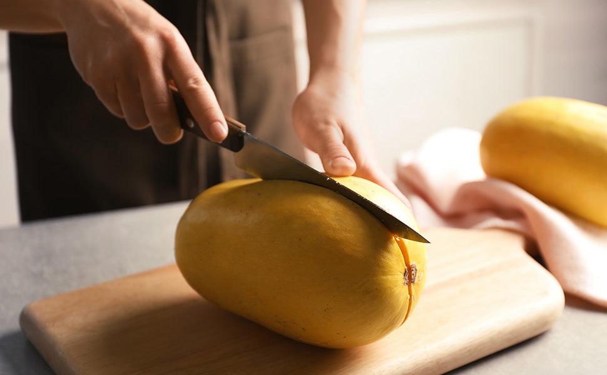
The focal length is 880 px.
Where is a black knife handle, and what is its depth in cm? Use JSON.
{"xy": [196, 129], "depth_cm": 71.9}
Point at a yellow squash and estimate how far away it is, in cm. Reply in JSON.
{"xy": [301, 259], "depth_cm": 60.9}
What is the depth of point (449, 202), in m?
0.932
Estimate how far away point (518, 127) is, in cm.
87.4
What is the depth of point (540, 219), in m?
0.810
